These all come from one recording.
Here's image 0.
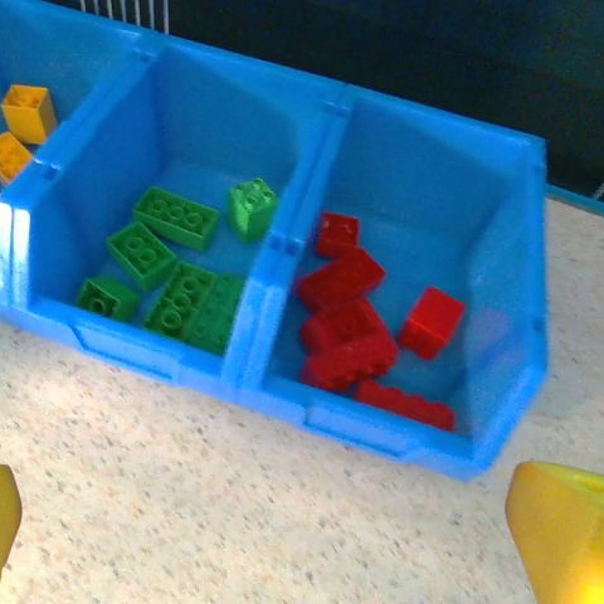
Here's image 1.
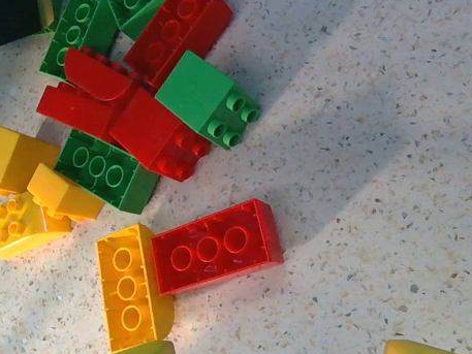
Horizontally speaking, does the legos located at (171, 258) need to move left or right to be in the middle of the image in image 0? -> Right
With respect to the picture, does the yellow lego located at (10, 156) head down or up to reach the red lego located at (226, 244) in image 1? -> Down
